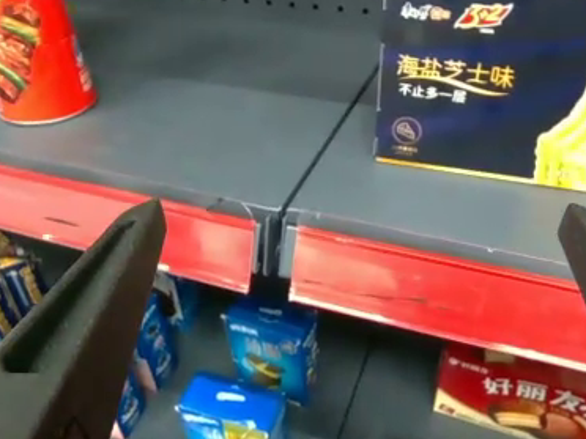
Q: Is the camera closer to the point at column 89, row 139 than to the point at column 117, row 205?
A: no
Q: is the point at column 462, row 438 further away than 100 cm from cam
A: no
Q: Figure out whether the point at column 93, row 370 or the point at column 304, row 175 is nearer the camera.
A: The point at column 93, row 370 is closer.
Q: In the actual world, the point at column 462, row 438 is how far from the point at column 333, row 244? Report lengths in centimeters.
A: My estimate is 42.0 cm.
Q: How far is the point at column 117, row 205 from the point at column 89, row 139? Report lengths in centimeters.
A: 8.5 cm or so.
